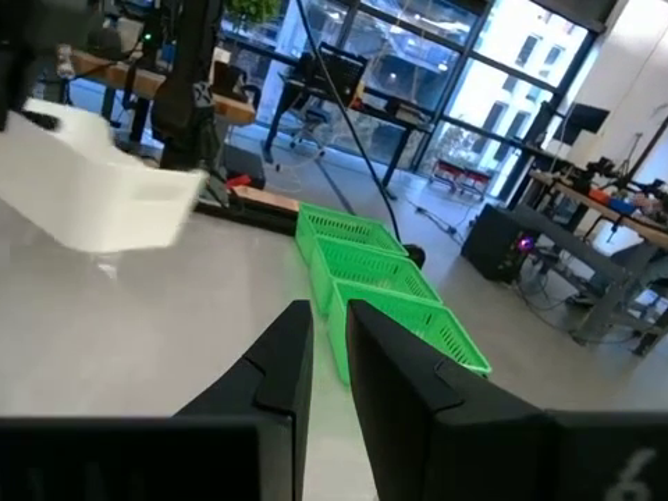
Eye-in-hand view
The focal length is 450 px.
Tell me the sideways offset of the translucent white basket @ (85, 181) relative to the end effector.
186 mm left.

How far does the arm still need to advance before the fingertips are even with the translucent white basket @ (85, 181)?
Around 271 mm.

